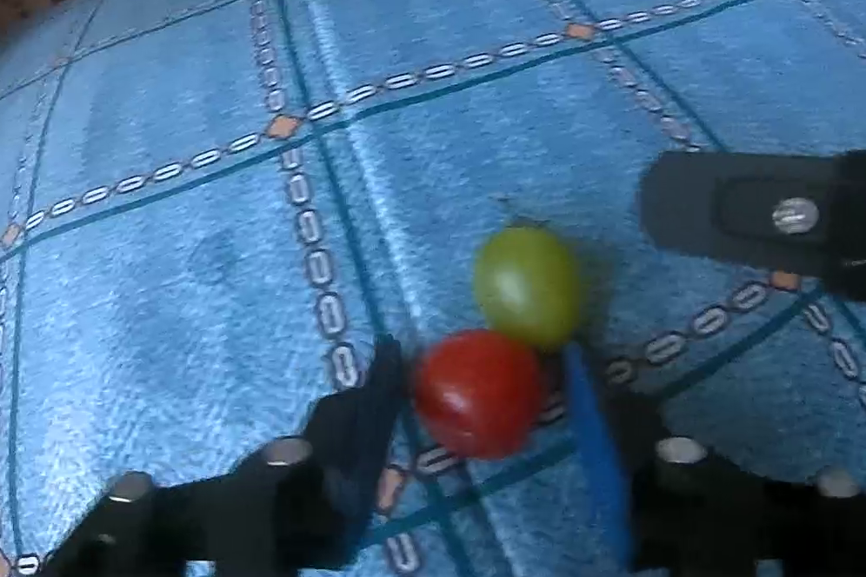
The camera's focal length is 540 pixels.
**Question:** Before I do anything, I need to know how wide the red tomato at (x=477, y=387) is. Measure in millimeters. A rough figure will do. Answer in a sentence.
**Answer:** I'd estimate 28 mm.

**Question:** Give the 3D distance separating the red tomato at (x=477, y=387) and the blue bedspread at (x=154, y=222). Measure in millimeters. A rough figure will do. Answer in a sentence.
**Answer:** It comes to 125 mm.

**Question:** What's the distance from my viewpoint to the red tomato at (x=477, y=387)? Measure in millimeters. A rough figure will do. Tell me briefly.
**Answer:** Roughly 106 mm.

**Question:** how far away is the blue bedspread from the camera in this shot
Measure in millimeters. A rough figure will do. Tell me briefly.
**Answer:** 157 mm, roughly.

